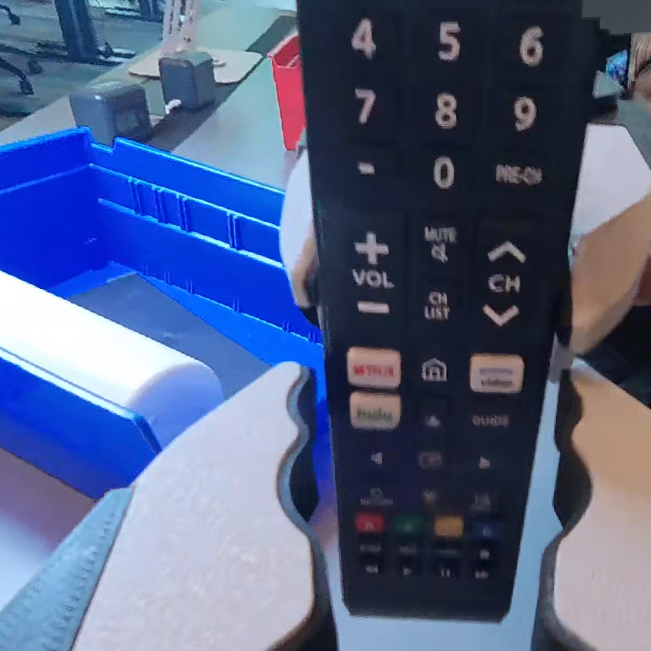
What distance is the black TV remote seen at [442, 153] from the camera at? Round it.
The black TV remote seen at [442, 153] sits about 0.10 m away.
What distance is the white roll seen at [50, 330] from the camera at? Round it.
The white roll seen at [50, 330] sits about 0.35 m away.
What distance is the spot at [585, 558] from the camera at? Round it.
The spot at [585, 558] sits about 0.07 m away.
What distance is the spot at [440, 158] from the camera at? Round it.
The spot at [440, 158] sits about 0.10 m away.
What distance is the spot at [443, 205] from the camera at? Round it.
The spot at [443, 205] sits about 0.10 m away.
